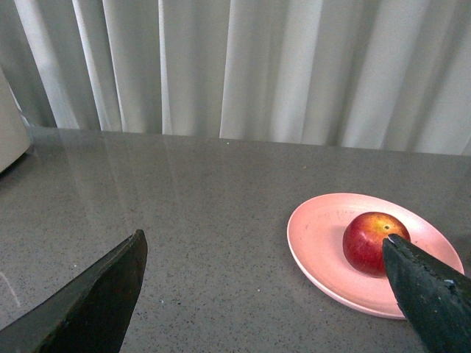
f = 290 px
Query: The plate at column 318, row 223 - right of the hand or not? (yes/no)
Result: yes
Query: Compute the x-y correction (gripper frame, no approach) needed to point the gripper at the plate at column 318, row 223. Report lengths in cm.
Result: right by 12.4 cm; down by 22.3 cm
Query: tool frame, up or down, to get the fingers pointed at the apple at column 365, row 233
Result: down
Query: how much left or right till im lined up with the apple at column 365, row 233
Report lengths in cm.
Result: right by 15.2 cm
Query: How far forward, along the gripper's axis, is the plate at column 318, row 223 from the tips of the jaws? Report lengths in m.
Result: around 0.291 m
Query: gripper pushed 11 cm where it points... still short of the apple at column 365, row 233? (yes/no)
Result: yes
